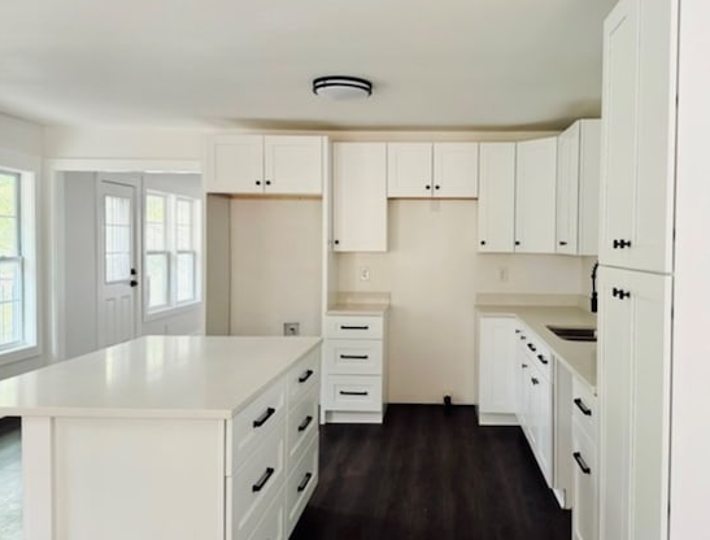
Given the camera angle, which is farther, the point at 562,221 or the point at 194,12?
the point at 562,221

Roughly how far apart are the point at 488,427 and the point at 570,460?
55.2 inches

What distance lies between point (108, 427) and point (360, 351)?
259 centimetres

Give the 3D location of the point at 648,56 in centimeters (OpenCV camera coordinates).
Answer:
(82, -60, 150)

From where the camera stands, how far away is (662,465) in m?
1.41

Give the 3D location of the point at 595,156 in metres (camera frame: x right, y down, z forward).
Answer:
(1.51, -0.72, 3.39)

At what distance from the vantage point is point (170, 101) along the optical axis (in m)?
3.76

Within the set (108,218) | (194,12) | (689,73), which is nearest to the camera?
(689,73)

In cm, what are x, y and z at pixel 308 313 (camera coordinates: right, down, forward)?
(-41, 38, 477)

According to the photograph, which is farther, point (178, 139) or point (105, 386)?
point (178, 139)

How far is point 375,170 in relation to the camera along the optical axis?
4304 mm

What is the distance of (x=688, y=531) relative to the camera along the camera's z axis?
140 cm

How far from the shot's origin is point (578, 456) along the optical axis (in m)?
2.28

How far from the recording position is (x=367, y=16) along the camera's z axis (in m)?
2.27

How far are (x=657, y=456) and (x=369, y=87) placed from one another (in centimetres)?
246

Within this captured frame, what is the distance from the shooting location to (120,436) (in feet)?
5.63

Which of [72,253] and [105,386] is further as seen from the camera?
[72,253]

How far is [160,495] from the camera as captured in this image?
1.71 m

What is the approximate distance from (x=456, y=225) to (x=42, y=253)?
11.6 ft

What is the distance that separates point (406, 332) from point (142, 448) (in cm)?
317

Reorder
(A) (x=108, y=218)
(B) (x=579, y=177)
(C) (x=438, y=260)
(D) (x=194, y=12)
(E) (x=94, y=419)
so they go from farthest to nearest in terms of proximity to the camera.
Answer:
(A) (x=108, y=218) → (C) (x=438, y=260) → (B) (x=579, y=177) → (D) (x=194, y=12) → (E) (x=94, y=419)

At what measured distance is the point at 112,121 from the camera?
14.6 ft

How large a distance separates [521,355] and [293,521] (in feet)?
6.90
